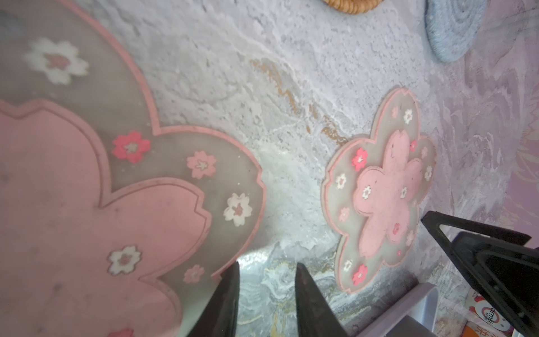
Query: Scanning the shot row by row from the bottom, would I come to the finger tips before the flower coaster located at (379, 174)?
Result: yes
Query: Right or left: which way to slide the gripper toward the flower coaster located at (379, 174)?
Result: right
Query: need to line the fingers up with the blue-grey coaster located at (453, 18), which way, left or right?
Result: right
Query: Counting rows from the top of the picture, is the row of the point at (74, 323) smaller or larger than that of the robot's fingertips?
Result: larger
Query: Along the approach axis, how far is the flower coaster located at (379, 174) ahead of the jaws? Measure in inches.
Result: 2.5 in
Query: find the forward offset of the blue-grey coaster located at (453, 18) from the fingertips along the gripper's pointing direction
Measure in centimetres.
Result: 12.6 cm
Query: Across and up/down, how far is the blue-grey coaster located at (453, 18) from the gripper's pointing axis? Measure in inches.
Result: right: 6.1 in and up: 4.7 in
